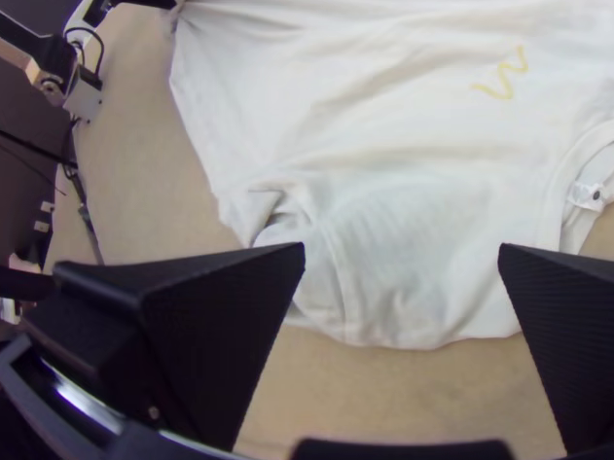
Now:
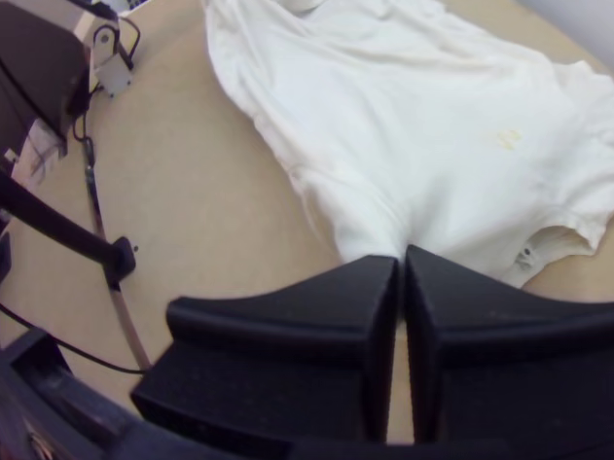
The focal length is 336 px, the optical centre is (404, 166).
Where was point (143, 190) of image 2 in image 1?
[129, 212]
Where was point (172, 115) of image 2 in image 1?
[141, 120]
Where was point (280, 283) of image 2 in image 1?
hidden
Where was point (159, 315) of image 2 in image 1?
hidden
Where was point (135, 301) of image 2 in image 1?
hidden
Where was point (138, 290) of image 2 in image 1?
hidden
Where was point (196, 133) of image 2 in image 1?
[163, 132]
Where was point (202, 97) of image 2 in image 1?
[165, 90]
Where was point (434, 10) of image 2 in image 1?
out of view
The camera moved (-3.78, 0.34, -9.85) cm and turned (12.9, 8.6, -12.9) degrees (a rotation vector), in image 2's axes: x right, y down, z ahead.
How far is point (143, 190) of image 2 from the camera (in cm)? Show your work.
In image 1: (129, 212)
Lens distortion: too large to triangulate
Estimated depth ≈ 32.0 cm
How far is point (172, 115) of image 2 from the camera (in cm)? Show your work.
In image 1: (141, 120)
Lens distortion: too large to triangulate
Estimated depth ≈ 37.8 cm
